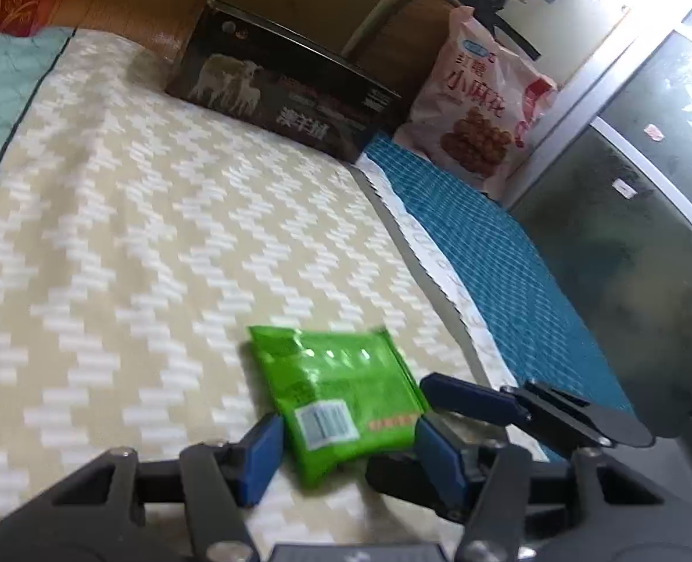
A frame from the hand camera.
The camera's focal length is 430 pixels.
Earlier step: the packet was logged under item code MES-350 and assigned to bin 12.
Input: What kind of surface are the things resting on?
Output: They are on a beige covering with a white zigzag woven-style pattern.
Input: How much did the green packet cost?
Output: I can't tell its price from the photo.
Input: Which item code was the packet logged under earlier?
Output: It was logged under item code MES-350.
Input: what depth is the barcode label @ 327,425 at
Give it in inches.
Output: About 6.0 inches
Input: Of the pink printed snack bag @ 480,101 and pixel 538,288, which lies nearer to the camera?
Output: Pixel 538,288
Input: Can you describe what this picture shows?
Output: A dark robotic gripper is positioned around a small green packet on a patterned cloth, with a dark printed box and a pink snack bag farther back.
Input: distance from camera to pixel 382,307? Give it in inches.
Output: About 10.0 inches
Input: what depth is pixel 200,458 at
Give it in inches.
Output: About 3.5 inches
